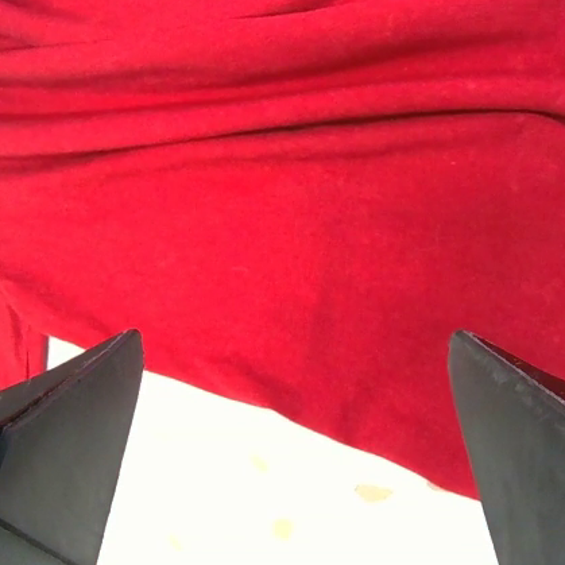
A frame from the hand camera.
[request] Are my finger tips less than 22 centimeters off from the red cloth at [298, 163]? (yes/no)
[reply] yes
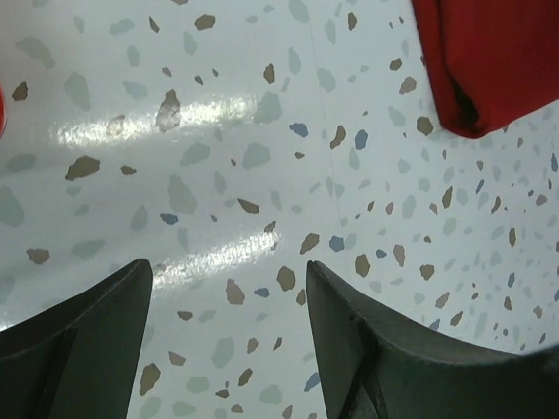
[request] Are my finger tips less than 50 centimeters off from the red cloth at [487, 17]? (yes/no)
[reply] yes
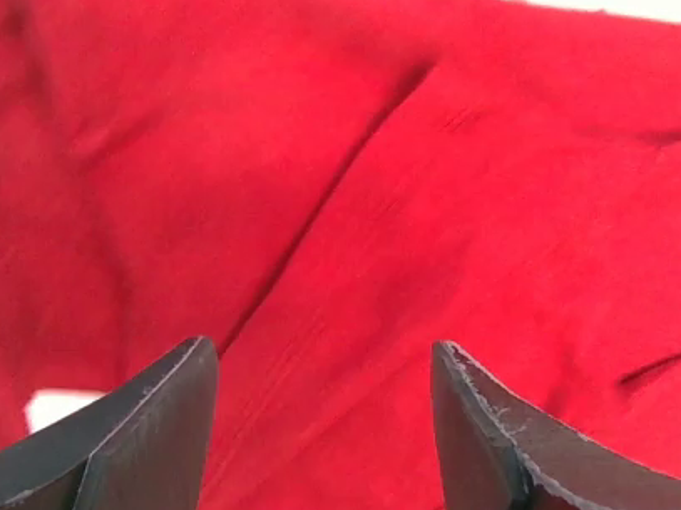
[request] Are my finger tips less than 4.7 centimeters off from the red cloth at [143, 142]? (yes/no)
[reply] no
